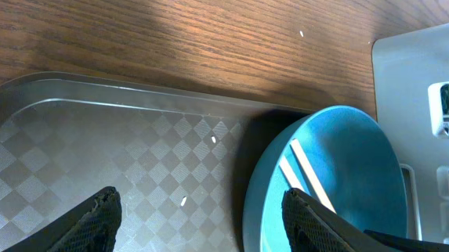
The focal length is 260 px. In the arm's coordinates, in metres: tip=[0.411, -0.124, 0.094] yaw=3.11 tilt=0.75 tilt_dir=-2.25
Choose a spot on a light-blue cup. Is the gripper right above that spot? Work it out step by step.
Light-blue cup: at (345, 145)
Going straight down, the gripper lands at: (130, 172)
Error right in the picture ≈ 0.225 m
Error up in the picture ≈ 0.019 m
Picture right, in the arm's axes = (cos(yaw), sin(yaw)) = (cos(3.11), sin(3.11)) = (-1.000, 0.032)
Picture up, in the arm's axes = (-sin(yaw), cos(yaw)) = (-0.032, -1.000)
Move = error right × picture right + error up × picture up = 0.225 × (-1.000, 0.032) + 0.019 × (-0.032, -1.000) = (-0.226, -0.012) m
Goal = tip + move = (0.411, -0.124) + (-0.226, -0.012) = (0.185, -0.136) m
Distance to move = √((-0.226)² + (-0.012)²) = 0.226 m
Lined up (within 0.02 m)? 0.226 ≥ 0.02, so no
